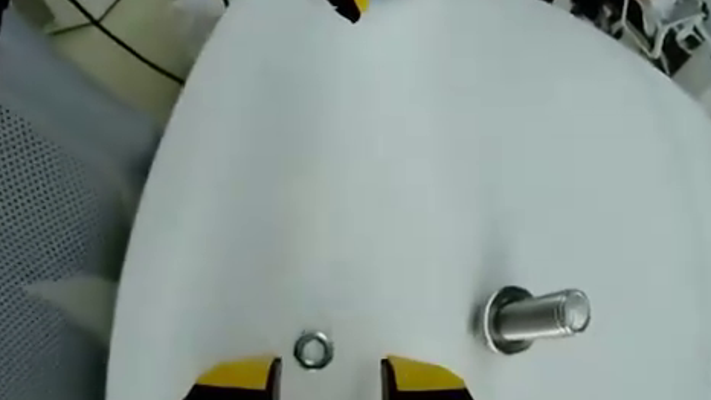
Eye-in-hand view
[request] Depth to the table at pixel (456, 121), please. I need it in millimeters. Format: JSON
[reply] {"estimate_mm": 192}
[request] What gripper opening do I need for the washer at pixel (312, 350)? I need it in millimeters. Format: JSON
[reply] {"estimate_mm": 19}
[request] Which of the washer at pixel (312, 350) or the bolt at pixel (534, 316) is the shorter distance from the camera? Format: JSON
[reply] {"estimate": "bolt"}
